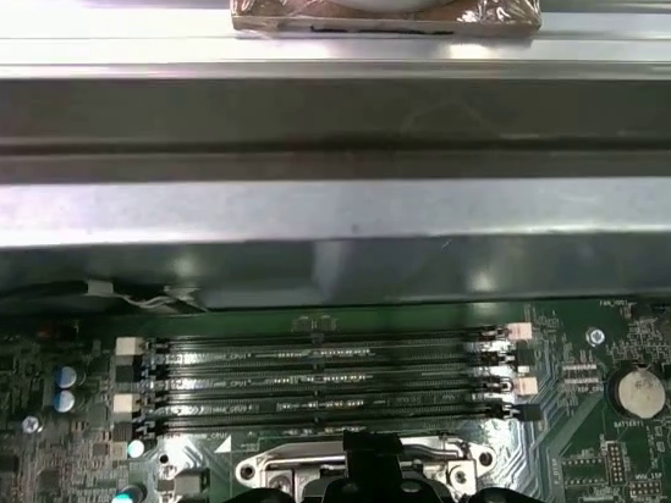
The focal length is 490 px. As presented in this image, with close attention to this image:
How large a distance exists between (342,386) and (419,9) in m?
0.19

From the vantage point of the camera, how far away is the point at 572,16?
261 millimetres

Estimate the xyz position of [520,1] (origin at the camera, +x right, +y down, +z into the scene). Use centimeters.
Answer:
(9.6, -13.0, 25.3)

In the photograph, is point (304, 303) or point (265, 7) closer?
point (304, 303)

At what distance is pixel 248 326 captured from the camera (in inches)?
7.81

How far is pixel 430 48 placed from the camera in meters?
0.25

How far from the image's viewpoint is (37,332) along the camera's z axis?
195 mm

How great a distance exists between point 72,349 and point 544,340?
196mm

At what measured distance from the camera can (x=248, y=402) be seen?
19.1 cm

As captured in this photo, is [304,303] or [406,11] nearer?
[304,303]

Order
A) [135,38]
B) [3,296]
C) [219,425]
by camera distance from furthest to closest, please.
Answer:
[135,38], [219,425], [3,296]

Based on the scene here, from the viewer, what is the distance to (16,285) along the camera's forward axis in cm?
14.4

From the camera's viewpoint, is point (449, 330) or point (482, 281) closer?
point (482, 281)

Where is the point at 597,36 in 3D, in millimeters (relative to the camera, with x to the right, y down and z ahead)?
(139, -115, 257)

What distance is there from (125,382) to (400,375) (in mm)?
105

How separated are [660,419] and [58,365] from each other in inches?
9.88

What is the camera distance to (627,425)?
0.20 meters

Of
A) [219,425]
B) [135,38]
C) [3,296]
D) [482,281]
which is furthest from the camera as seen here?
[135,38]

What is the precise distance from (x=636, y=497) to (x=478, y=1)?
0.24 metres

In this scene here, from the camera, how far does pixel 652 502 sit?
0.19 meters

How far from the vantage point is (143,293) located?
6.72 inches

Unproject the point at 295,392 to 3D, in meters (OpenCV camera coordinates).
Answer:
(-0.016, 0.057, 0.193)

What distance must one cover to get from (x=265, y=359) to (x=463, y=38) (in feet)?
0.63
